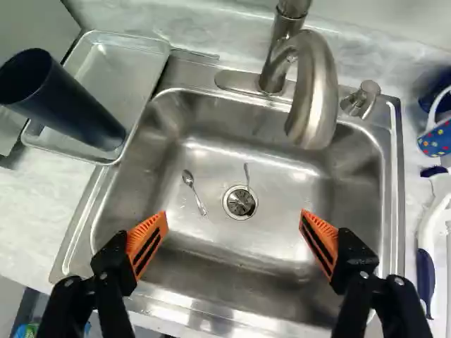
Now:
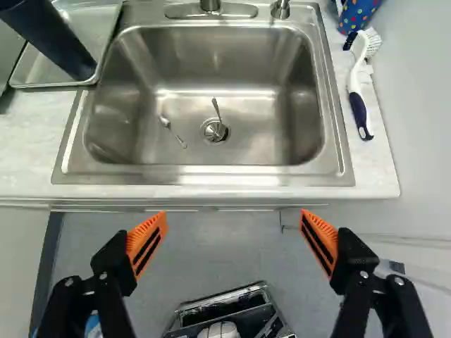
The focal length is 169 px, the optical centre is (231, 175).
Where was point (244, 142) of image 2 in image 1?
[269, 223]
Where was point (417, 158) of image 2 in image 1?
out of view
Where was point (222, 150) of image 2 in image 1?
[244, 227]
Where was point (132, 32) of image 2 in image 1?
[173, 92]
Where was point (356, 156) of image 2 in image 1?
hidden
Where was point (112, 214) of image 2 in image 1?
hidden
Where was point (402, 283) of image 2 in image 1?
on the gripper
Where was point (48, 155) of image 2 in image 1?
[51, 241]
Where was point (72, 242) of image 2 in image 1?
hidden
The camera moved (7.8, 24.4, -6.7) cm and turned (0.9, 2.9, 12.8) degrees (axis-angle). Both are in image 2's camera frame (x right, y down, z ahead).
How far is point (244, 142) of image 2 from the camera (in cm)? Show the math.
In image 1: (269, 223)
Lens distortion: small
With the camera's turn undone = (269, 223) rotated by (-0.9, -2.9, -12.8) degrees = (270, 217)
Disparity in y = 217 - 142 = 75 px
Pixels from centre = 217 - 175 = 42 px
Depth = (focal length * move down - pixels from centre * move ahead) / disparity = (169 * 24.4 - 42 * (-6.7)) / 75 = (4123.6 - (-281.4)) / 75 = 4405 / 75 = 58.7 cm
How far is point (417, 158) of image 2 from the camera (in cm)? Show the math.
In image 1: out of view, so can't triangulate
Depth by eye: about 29.7 cm
